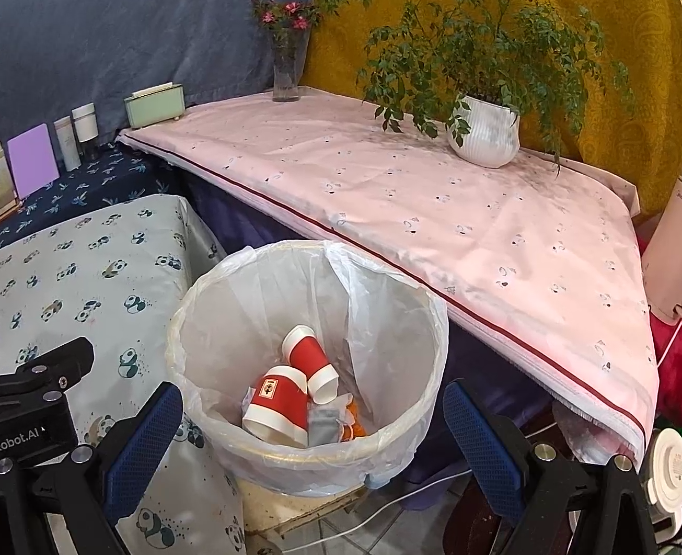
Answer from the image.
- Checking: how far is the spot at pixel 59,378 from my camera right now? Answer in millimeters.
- Estimated at 90 mm.
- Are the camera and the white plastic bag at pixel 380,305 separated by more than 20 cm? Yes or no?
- Yes.
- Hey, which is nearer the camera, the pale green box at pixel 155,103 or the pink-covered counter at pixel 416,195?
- It's the pink-covered counter.
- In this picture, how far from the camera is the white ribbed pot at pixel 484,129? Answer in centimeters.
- About 53.8 cm.
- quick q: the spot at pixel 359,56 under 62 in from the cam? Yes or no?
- Yes.
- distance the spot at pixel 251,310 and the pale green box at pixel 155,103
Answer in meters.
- It's about 0.826 m.
